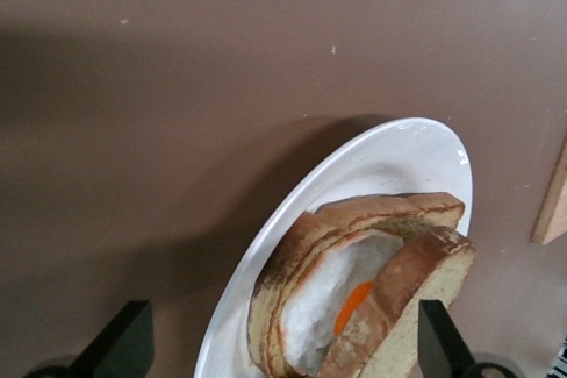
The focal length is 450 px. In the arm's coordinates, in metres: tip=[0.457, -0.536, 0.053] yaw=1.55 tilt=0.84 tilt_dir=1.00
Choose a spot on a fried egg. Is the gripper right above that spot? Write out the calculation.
Fried egg: pixel (325, 299)
Where the gripper would land: (205, 238)
Gap right in the picture ≈ 0.041 m
Gap up in the picture ≈ -0.044 m
Picture right, in the arm's axes = (cos(yaw), sin(yaw)) = (cos(1.55), sin(1.55)) = (0.021, 1.000)
Picture up, in the arm's axes = (-sin(yaw), cos(yaw)) = (-1.000, 0.021)
Move = gap right * picture right + gap up * picture up = 0.041 * (0.021, 1.000) + (-0.044) * (-1.000, 0.021) = (0.045, 0.040) m
Goal = tip + move = (0.457, -0.536) + (0.045, 0.040) = (0.502, -0.496) m
Length of the move = sqrt(0.045^2 + 0.040^2) = 0.060 m
Lined up (within 0.02 m)? 0.060 >= 0.02, so no
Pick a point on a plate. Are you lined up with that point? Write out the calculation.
Plate: pixel (402, 156)
Where the gripper would land: (205, 238)
Gap right in the picture ≈ 0.116 m
Gap up in the picture ≈ 0.002 m
Picture right, in the arm's axes = (cos(yaw), sin(yaw)) = (cos(1.55), sin(1.55)) = (0.021, 1.000)
Picture up, in the arm's axes = (-sin(yaw), cos(yaw)) = (-1.000, 0.021)
Move = gap right * picture right + gap up * picture up = 0.116 * (0.021, 1.000) + 0.002 * (-1.000, 0.021) = (0.000, 0.116) m
Goal = tip + move = (0.457, -0.536) + (0.000, 0.116) = (0.457, -0.420) m
Length of the move = sqrt(0.000^2 + 0.116^2) = 0.116 m
Lined up (within 0.02 m)? 0.116 >= 0.02, so no
